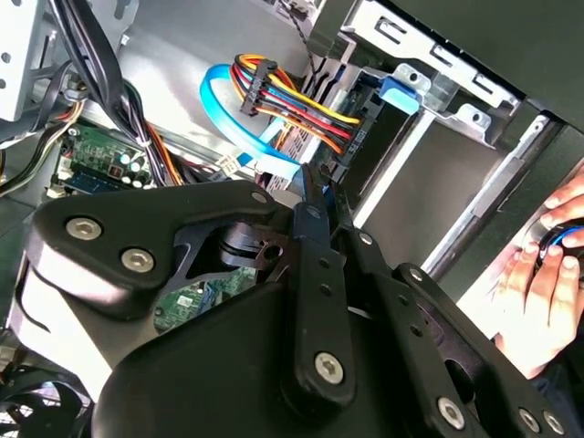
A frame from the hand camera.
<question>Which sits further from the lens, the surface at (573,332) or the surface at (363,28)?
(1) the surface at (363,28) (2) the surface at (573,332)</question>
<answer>(2)</answer>
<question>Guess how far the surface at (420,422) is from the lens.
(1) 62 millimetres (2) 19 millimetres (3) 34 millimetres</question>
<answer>(1)</answer>
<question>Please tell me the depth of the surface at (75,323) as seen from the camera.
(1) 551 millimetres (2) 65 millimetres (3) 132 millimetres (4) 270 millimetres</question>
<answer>(2)</answer>
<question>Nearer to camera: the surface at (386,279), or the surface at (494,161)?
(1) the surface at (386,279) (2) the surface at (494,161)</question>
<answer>(1)</answer>
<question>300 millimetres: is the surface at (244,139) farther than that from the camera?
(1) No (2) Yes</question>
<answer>(1)</answer>
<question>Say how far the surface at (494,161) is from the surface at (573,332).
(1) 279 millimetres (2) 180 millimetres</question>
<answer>(1)</answer>
